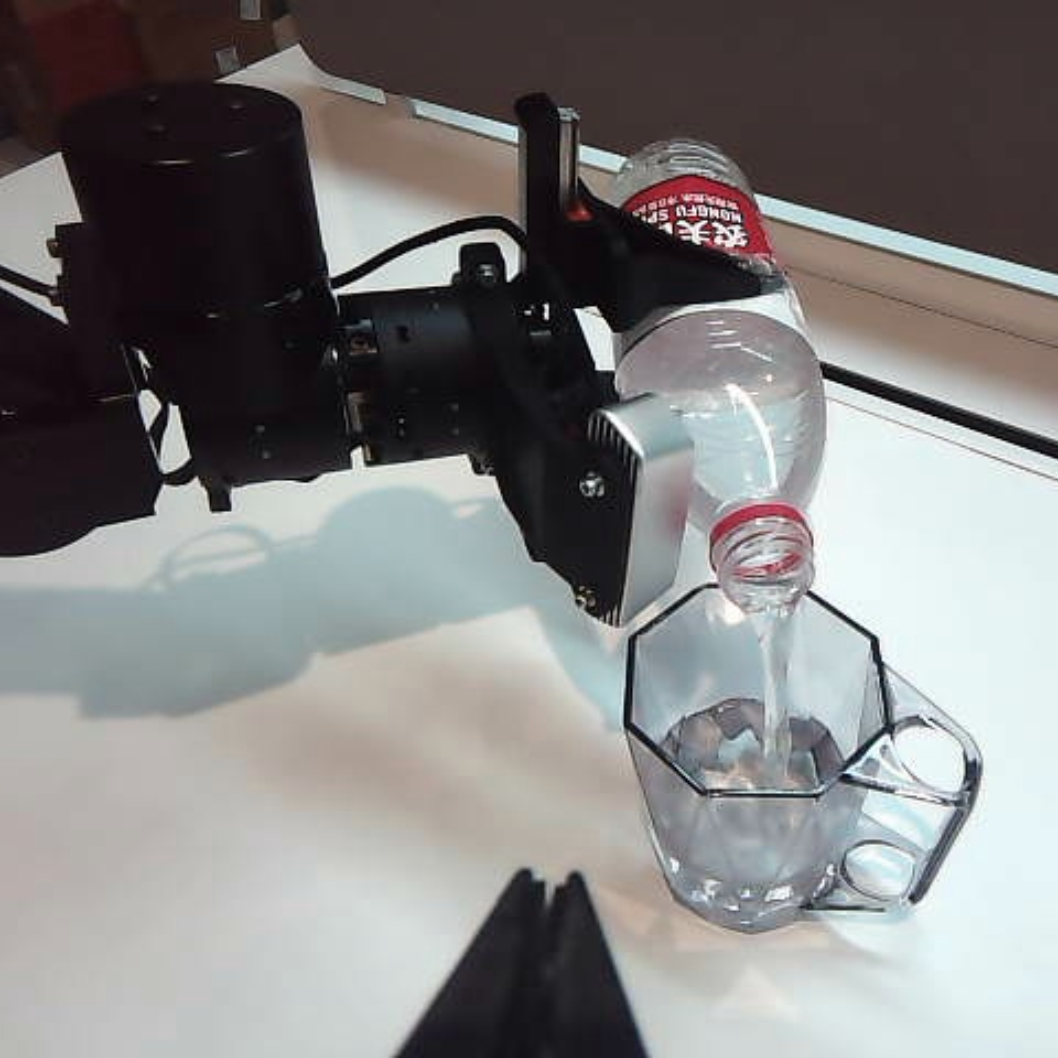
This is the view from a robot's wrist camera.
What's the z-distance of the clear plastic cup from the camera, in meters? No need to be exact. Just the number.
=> 0.28
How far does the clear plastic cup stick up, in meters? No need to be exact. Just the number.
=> 0.10
